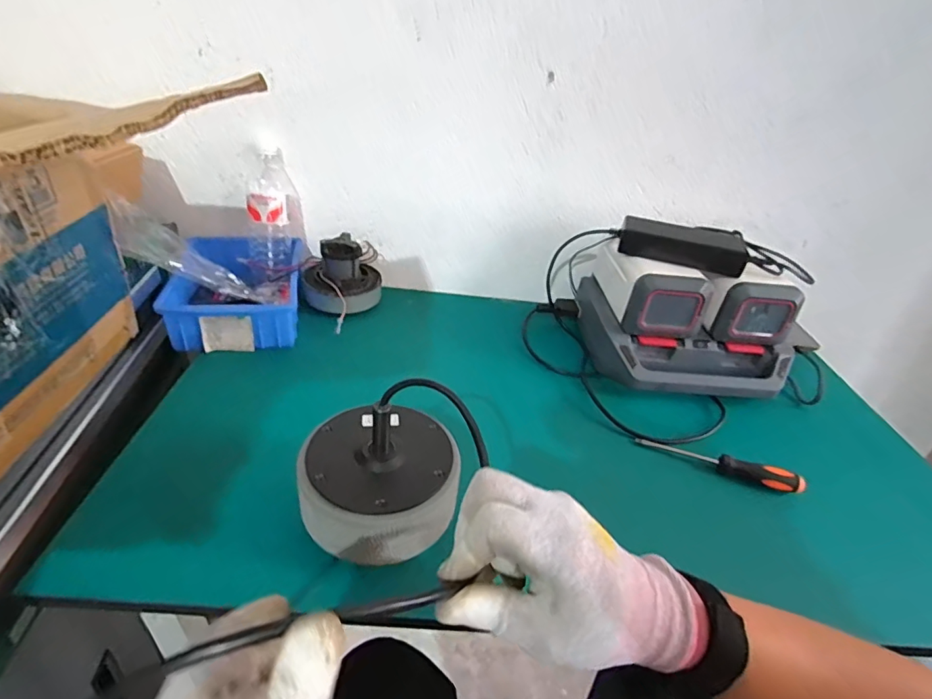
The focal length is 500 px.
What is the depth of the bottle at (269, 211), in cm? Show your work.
Opposite edges: (265, 147), (272, 274)
Actual size across the view: about 20.3 cm
Size in the image = sqrt((272 - 265)^2 + (274 - 147)^2) = 127 px
Depth = focal length * actual size / size in the image = 500 * 20.3 / 127 = 79.9 cm
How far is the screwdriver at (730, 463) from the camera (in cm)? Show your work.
Opposite edges: (638, 438), (807, 488)
Actual size across the view: about 21.6 cm
Size in the image = sqrt((807 - 638)^2 + (488 - 438)^2) = 176 px
Depth = focal length * actual size / size in the image = 500 * 21.6 / 176 = 61.4 cm
